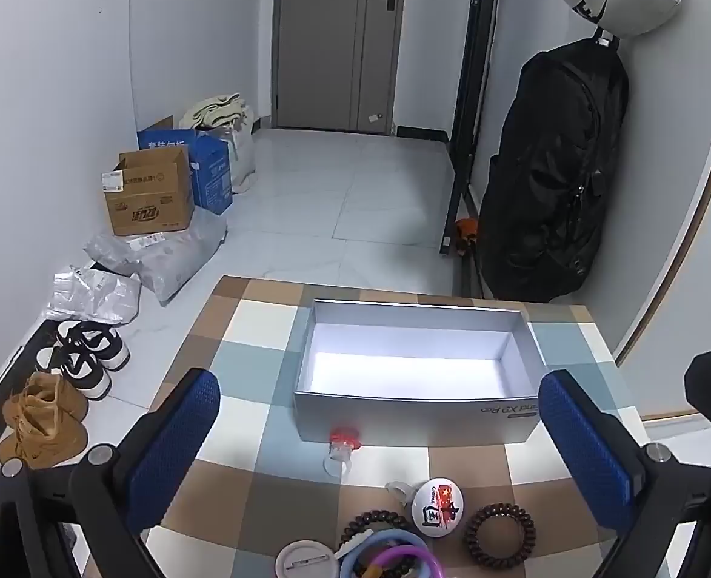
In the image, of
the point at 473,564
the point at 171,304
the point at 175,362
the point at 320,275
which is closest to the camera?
the point at 473,564

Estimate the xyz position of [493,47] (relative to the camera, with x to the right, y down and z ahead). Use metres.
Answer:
(0.525, -0.932, 1.152)

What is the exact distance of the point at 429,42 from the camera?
1.962 metres

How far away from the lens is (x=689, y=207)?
0.988ft

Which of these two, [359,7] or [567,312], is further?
[359,7]

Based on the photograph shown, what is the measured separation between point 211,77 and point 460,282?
1.534m

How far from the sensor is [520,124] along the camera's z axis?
1.683 ft

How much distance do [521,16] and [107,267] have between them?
1.495 metres

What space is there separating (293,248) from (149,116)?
0.774 metres

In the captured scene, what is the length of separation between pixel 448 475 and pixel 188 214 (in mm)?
1088

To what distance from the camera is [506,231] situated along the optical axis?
564 mm

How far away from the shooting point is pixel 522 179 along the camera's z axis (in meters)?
0.499

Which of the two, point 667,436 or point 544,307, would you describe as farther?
point 667,436

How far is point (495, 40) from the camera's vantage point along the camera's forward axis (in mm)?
1131

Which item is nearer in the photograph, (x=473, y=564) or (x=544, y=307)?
(x=473, y=564)

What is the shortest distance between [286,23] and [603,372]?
8.363 ft

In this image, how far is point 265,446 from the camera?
0.851 ft

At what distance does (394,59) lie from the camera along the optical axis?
2062 mm

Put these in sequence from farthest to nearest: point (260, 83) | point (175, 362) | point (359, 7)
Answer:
point (260, 83)
point (359, 7)
point (175, 362)

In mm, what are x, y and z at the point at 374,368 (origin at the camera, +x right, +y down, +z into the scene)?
(16, 70, 325)

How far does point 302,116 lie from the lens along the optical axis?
7.762 feet

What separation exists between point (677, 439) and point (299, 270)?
120.2 centimetres

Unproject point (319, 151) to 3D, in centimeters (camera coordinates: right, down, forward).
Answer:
(-21.3, -78.9, 204.8)
